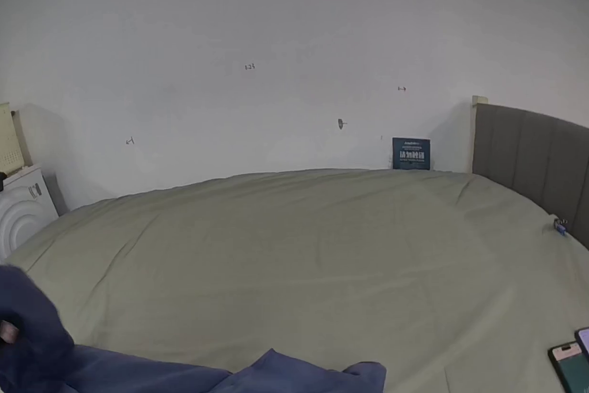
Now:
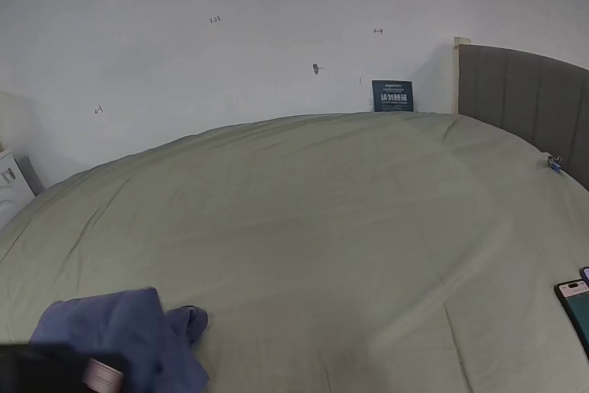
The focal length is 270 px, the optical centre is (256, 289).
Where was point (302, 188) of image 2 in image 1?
[323, 250]
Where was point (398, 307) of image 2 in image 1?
[402, 371]
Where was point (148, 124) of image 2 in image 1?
[176, 162]
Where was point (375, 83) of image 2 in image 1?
[395, 140]
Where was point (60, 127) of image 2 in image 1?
[91, 153]
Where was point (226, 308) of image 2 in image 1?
[249, 361]
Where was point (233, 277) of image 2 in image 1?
[256, 332]
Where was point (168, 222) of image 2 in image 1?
[195, 269]
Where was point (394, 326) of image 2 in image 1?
[397, 387]
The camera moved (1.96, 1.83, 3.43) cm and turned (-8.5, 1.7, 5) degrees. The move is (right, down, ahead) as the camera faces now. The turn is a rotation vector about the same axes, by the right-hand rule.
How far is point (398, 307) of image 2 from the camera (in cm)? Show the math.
Same point in image 1: (402, 371)
Lens distortion: too large to triangulate
Estimated depth: about 24.3 cm
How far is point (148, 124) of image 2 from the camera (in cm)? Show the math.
Same point in image 1: (176, 162)
Lens distortion: too large to triangulate
Estimated depth: about 100.8 cm
